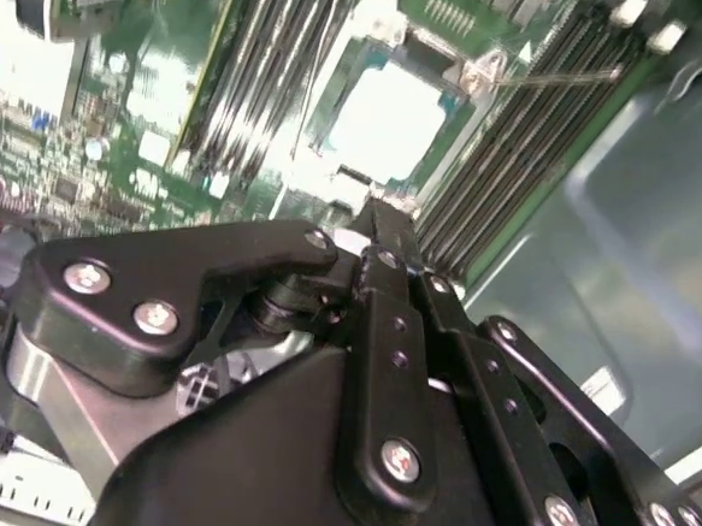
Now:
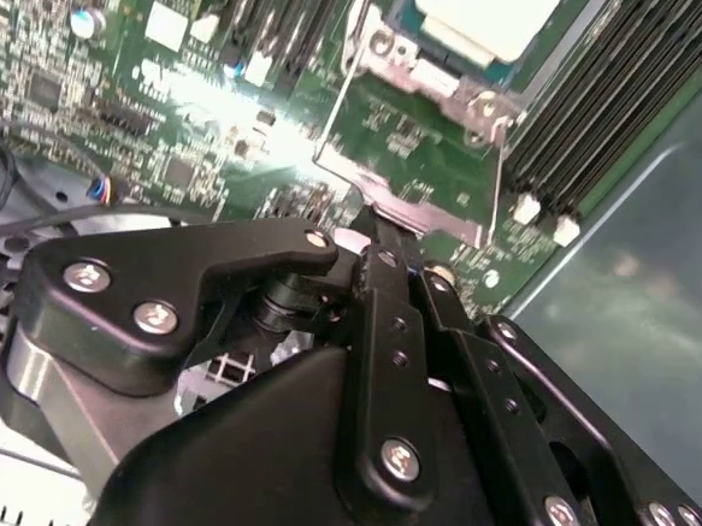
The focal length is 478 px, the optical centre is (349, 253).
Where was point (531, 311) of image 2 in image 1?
hidden
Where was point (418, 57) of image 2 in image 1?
[338, 171]
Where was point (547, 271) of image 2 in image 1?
hidden
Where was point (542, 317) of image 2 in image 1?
hidden
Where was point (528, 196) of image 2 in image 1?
hidden
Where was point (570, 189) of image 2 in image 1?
[459, 262]
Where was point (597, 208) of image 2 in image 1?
[481, 277]
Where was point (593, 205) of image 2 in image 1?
[479, 271]
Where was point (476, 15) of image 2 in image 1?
[374, 147]
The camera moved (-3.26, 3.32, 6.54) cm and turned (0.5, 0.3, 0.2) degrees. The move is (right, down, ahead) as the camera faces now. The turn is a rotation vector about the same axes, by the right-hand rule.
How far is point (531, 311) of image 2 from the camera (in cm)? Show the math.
Match in image 1: hidden, so can't triangulate
Estimated depth ~ 22.0 cm
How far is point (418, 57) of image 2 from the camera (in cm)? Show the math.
Match in image 1: (338, 171)
Lens distortion: small
Corrected for the turn = (338, 171) rotated by (-0.5, -0.3, -0.2) degrees = (335, 175)
Parallax in y = 175 - 57 = 118 px
Pixels from centre = 175 - 253 = -78 px
Depth = (focal length * move down - pixels from centre * move ahead) / parallax = (478 * 3.32 - (-78) * 6.54) / 118 = (1586.96 - (-510.12)) / 118 = 2097.08 / 118 = 17.8 cm
